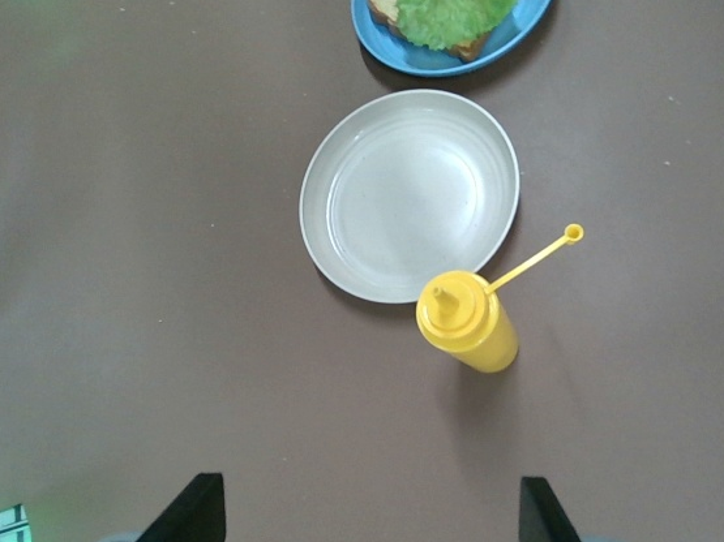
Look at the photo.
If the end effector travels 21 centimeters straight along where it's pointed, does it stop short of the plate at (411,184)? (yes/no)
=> Yes.
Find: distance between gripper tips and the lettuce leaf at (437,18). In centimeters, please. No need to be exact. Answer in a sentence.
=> Measured at the fingertips, my distance to the lettuce leaf at (437,18) is 43 centimeters.
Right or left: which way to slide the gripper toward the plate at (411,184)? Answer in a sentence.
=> The lateral correction needed for the plate at (411,184) is to the right.
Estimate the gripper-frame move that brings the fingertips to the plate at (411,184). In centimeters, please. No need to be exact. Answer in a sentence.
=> In the end effector's own frame, reaching the plate at (411,184) takes a move of 2 centimeters right, 13 centimeters up and 31 centimeters forward.
